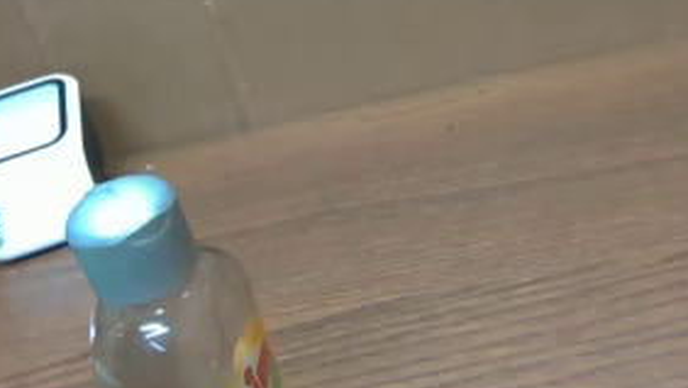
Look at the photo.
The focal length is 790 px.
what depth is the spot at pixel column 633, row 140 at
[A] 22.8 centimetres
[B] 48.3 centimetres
B
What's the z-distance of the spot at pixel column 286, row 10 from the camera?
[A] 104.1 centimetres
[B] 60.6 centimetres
B
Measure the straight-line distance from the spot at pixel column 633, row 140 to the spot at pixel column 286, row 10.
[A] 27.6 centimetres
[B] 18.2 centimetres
A
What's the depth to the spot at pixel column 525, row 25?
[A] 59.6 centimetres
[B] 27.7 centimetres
A
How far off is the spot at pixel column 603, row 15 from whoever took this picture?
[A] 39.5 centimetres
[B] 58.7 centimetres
B
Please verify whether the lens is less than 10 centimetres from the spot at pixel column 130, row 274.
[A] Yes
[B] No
B
